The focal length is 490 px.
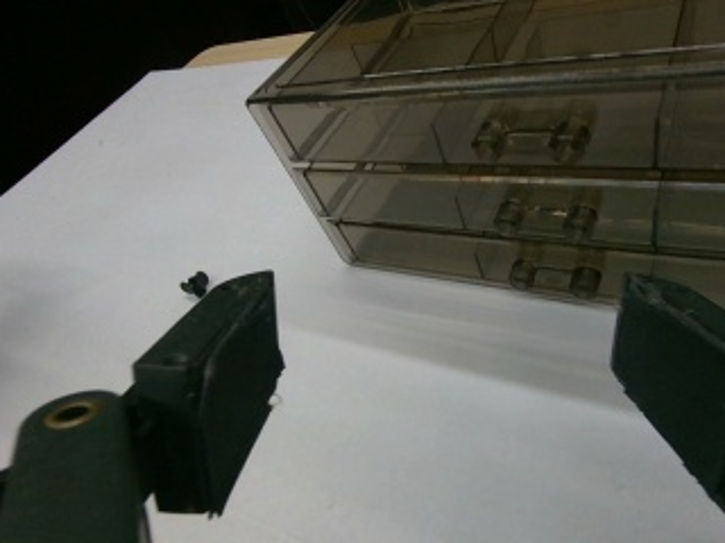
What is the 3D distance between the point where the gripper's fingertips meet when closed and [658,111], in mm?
81

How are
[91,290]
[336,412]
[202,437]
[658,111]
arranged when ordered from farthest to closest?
[91,290], [336,412], [658,111], [202,437]

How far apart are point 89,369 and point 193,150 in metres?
0.219

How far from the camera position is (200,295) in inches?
11.99

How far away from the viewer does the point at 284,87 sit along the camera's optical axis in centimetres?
19.9

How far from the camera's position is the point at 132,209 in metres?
0.415

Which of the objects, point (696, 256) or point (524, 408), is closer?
point (696, 256)

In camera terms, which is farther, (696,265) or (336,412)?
(336,412)

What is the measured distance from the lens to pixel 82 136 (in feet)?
1.890

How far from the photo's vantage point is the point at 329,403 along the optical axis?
0.219 m

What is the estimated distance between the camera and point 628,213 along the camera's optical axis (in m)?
0.154

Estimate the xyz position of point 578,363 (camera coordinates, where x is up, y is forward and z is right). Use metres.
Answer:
(-0.036, 0.185, 0.084)

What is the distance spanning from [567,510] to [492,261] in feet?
0.324

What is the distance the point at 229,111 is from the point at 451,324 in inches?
13.73

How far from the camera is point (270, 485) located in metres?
0.205

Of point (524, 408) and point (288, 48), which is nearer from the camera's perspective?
point (524, 408)

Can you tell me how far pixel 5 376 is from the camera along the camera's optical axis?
32.8 centimetres

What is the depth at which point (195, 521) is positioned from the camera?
0.683 feet

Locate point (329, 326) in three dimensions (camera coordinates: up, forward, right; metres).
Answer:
(-0.028, 0.249, -0.016)

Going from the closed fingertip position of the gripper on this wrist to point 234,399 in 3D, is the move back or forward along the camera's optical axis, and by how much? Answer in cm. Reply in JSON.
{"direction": "back", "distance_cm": 3.3}

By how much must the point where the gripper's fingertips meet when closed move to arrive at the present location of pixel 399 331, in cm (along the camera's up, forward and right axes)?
(-2.2, 11.8, -0.1)

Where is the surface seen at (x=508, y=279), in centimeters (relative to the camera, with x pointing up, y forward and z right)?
(-0.3, 21.2, 6.4)

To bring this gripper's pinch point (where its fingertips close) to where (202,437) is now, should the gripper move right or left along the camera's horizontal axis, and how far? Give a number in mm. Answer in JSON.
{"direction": "left", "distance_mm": 40}

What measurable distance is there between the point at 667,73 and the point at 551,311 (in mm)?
109

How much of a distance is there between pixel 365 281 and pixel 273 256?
2.85 inches

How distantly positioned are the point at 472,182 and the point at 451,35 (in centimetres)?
12.8

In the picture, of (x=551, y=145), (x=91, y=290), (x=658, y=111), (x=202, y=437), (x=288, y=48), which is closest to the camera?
(x=202, y=437)
